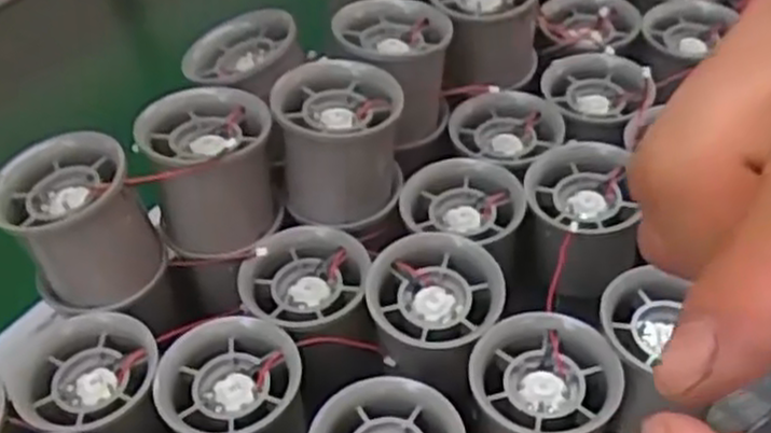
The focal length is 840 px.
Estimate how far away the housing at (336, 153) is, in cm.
37.8
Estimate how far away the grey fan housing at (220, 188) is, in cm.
37.0
